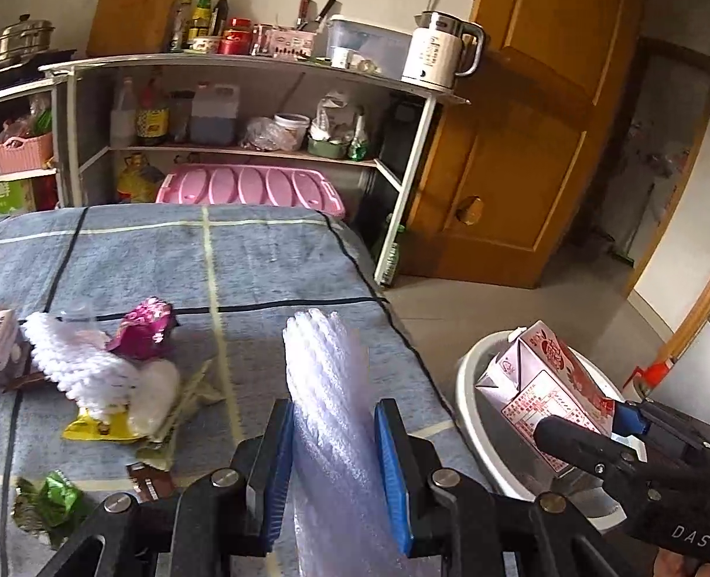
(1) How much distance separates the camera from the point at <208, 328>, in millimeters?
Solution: About 280 millimeters.
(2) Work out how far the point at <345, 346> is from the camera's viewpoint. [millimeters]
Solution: Depth: 133 millimeters.
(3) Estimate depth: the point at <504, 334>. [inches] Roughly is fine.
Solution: Roughly 15 inches.
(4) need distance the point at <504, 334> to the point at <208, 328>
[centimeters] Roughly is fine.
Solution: Somewhere around 30 centimeters.
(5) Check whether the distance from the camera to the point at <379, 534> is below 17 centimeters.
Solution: Yes.
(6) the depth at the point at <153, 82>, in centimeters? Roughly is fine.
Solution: Approximately 90 centimeters.
